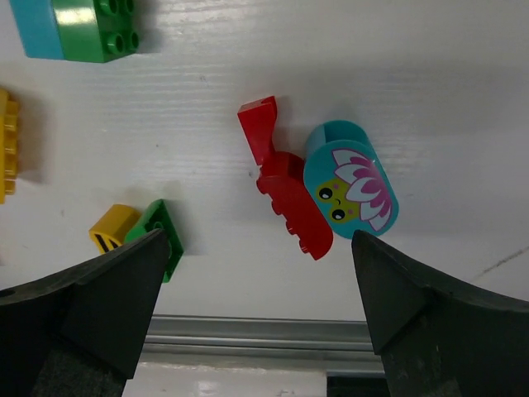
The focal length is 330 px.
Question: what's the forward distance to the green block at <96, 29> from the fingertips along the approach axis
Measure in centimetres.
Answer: 6.3 cm

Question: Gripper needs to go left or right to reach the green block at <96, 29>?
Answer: Left

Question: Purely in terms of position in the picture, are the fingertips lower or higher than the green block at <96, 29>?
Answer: Lower

